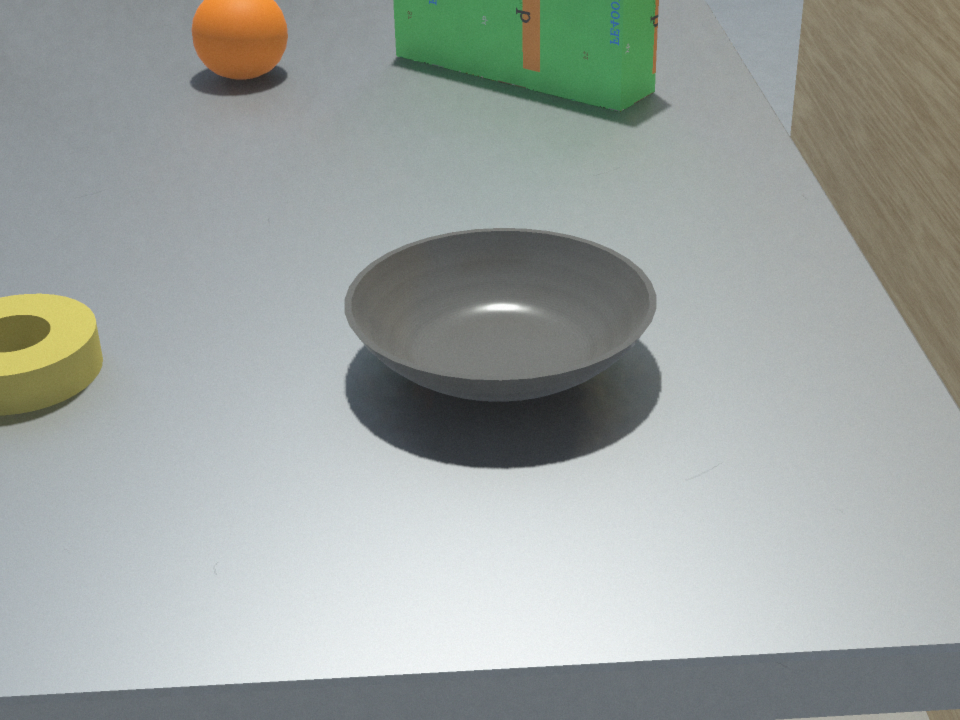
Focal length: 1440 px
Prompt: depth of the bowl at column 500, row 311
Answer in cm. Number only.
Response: 65.4

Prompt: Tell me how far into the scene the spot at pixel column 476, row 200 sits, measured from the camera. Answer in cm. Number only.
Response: 76.5

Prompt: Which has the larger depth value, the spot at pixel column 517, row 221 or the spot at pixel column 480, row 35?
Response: spot at pixel column 480, row 35

